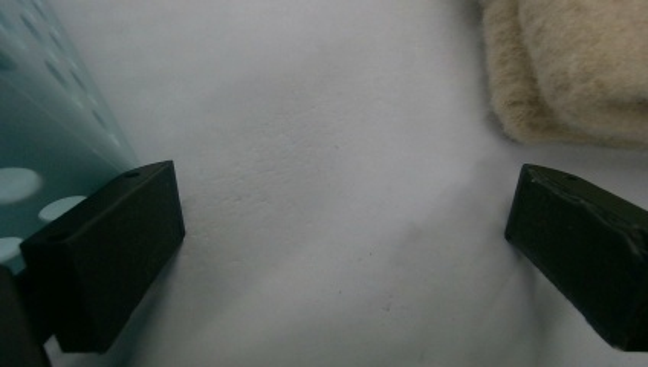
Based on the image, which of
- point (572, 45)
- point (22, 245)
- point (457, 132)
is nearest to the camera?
point (22, 245)

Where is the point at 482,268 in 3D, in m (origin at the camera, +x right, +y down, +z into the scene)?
(0.044, 0.024, 0.092)

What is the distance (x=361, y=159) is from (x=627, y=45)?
2.75 inches

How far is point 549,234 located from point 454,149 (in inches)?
1.70

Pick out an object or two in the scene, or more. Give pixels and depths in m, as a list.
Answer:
- basket wall (46,115): 0.059 m

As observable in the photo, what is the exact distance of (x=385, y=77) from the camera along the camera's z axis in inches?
4.70

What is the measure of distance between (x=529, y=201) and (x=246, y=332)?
0.08m

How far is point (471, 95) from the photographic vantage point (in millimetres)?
117

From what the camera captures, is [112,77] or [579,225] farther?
[112,77]

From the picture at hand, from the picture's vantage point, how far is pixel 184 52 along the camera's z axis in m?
0.12

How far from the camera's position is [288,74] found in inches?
4.67

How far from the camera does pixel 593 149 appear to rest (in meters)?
0.11

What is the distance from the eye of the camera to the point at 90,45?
0.399 feet

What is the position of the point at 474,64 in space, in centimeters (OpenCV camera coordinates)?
(5.6, -4.4, 12.3)

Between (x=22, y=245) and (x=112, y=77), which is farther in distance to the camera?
(x=112, y=77)

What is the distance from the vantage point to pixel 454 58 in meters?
0.12

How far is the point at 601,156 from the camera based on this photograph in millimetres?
109

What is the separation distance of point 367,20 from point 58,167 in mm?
113
